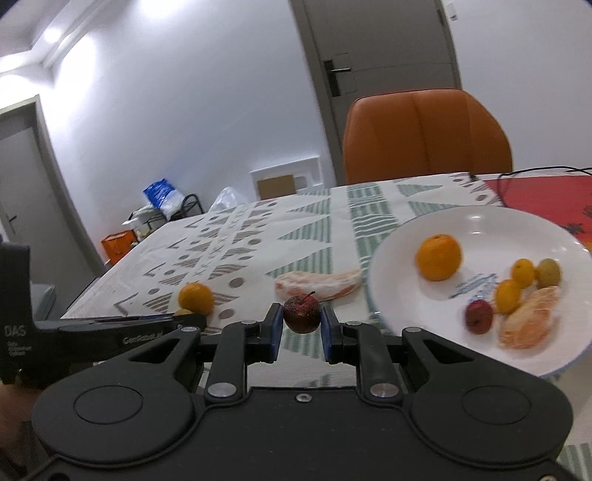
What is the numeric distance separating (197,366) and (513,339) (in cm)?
18.8

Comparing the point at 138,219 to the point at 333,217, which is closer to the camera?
the point at 333,217

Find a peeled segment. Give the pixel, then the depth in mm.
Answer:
(530,323), 135 mm

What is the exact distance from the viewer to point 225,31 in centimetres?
130.4

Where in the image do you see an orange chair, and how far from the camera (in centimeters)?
[426, 133], 66.8 centimeters

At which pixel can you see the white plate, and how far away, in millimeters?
[477,226], 246 millimeters

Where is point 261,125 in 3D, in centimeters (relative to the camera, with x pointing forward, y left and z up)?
(162.2, 27.1, 75.2)

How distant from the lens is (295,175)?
1.73m

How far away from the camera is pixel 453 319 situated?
187 mm

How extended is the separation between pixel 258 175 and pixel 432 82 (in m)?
1.26

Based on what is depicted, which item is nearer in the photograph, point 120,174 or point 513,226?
point 513,226

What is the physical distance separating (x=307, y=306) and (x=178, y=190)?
209.6cm

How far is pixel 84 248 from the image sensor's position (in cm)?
214.9

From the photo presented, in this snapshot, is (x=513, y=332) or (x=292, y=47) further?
(x=292, y=47)

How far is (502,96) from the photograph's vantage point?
0.87 meters

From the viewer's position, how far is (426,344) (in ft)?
0.27

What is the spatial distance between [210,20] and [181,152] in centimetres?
98.2

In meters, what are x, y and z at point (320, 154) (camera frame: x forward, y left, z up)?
(1.661, -0.103, 0.559)

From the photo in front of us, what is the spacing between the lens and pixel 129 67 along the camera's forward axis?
1447mm

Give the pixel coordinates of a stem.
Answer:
[307,296]

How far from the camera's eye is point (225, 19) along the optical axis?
125.9 cm
